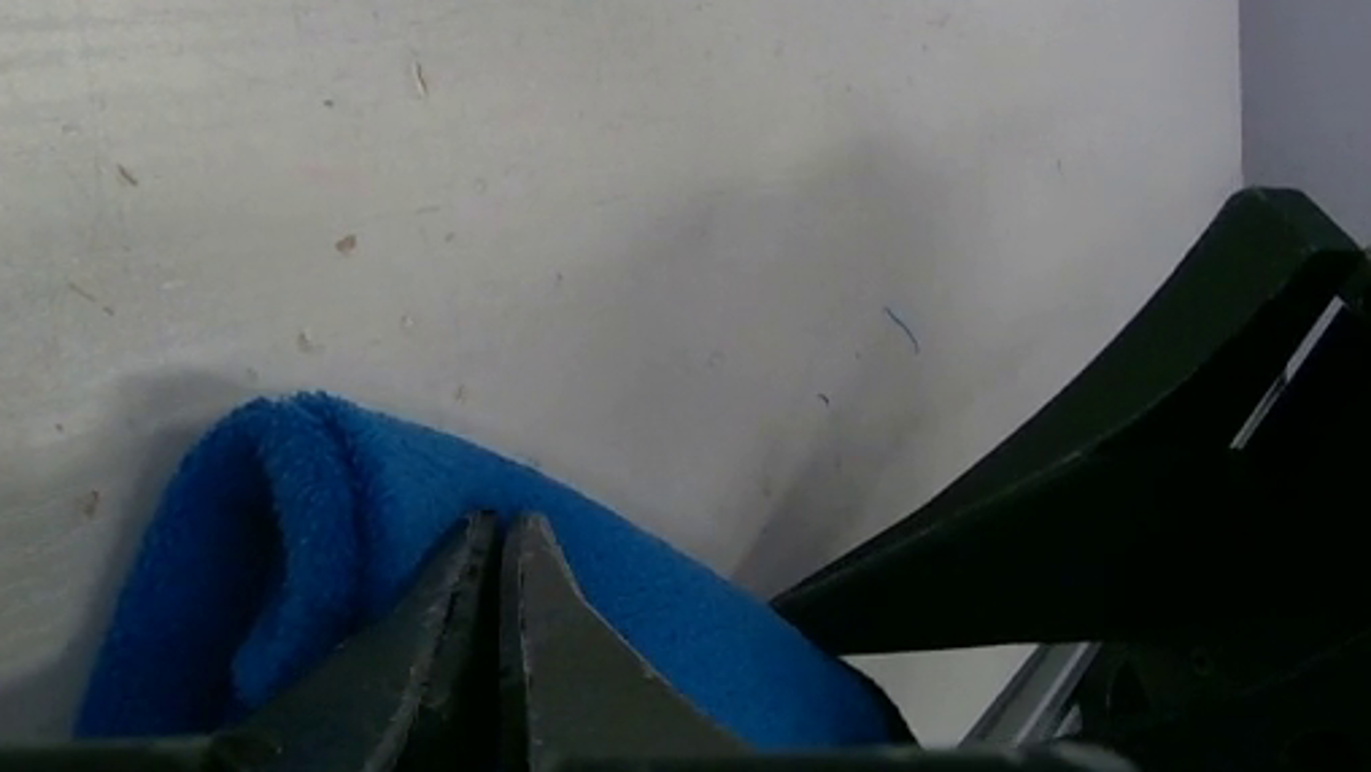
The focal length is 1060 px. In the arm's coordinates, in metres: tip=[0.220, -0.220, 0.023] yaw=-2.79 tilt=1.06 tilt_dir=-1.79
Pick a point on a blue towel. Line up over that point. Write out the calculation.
Blue towel: pixel (300, 516)
Going straight down, the gripper lands at: (415, 513)
Gap right in the image: about -0.032 m
Gap up in the image: about 0.005 m
Image right, in the arm's axes = (cos(yaw), sin(yaw)) = (cos(-2.79), sin(-2.79)) = (-0.939, -0.344)
Image up, in the arm's axes = (-sin(yaw), cos(yaw)) = (0.344, -0.939)
Move = gap right * image right + gap up * image up = -0.032 * (-0.939, -0.344) + 0.005 * (0.344, -0.939) = (0.032, 0.006) m
Target = tip + move = (0.220, -0.220) + (0.032, 0.006) = (0.252, -0.214) m
Distance to move = sqrt(0.032^2 + 0.006^2) = 0.033 m
Lined up before moving (within 0.02 m)? 0.033 >= 0.02, so no
